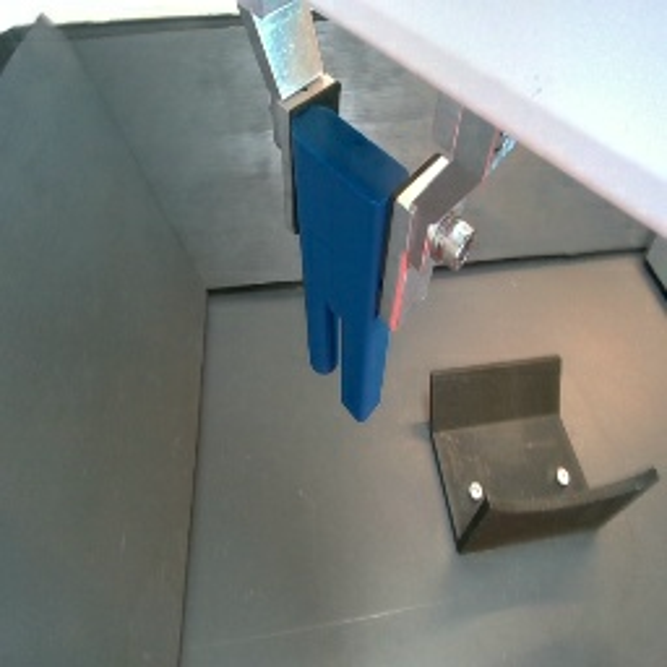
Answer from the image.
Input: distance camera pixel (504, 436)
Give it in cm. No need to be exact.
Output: 35 cm
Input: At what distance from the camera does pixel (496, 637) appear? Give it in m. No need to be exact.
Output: 0.29 m
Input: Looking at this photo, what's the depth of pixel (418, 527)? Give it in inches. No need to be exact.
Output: 13 in
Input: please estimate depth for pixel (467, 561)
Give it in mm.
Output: 312 mm
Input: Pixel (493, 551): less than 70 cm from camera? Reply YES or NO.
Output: YES
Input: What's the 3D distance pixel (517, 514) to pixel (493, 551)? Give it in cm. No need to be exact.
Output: 6 cm
